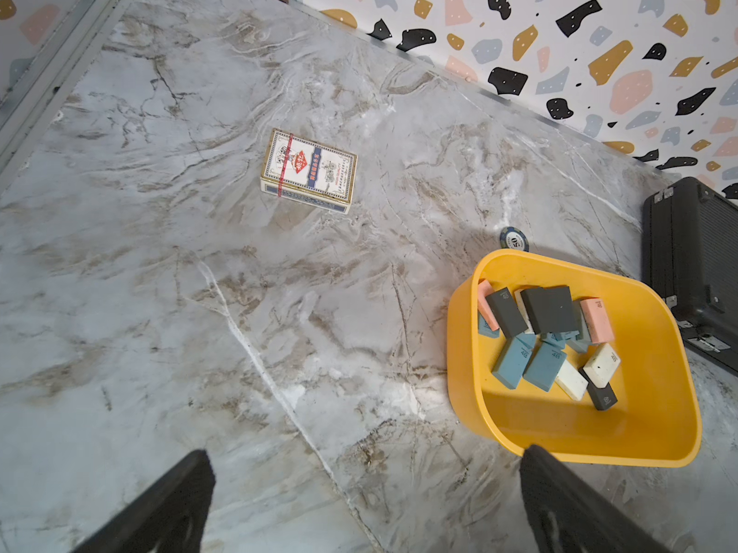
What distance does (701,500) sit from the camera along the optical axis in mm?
341

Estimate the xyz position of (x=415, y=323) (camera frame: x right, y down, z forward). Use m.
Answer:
(0.046, 0.045, 0.309)

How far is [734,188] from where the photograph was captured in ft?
1.89

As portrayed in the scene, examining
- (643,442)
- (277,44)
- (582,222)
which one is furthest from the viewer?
(582,222)

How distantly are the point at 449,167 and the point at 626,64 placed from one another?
0.29 m

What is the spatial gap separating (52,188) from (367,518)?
35.9cm

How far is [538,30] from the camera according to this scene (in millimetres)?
420

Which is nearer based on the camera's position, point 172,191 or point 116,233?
point 116,233

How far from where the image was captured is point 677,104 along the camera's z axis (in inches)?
18.50

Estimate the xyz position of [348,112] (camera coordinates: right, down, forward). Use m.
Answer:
(-0.025, -0.180, 0.372)

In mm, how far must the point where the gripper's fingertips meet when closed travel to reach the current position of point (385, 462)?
191

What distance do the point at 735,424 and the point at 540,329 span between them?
1.094 feet

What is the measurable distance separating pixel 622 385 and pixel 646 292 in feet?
0.33

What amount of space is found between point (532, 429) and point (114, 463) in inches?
13.83

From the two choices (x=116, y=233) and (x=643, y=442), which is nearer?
(x=116, y=233)

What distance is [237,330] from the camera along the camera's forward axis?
0.851ft

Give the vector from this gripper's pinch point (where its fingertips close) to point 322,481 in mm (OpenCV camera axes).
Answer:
(-37, 99, 148)

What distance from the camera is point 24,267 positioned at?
0.23 m

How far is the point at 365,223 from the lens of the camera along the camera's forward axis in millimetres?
329

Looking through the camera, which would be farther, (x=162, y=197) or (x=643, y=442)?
(x=643, y=442)

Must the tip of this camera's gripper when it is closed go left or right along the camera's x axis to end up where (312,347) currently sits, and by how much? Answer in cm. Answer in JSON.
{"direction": "left", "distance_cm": 4.9}

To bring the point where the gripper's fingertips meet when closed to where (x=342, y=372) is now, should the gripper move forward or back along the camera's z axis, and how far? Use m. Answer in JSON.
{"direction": "forward", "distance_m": 0.179}

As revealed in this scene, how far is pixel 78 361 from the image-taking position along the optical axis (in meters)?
0.22

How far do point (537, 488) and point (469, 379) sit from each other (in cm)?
16.2

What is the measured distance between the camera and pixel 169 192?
0.922 ft

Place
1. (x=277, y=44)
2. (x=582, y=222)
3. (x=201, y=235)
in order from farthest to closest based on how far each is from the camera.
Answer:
(x=582, y=222) > (x=277, y=44) > (x=201, y=235)

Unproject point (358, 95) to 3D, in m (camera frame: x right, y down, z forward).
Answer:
(-0.013, -0.206, 0.386)
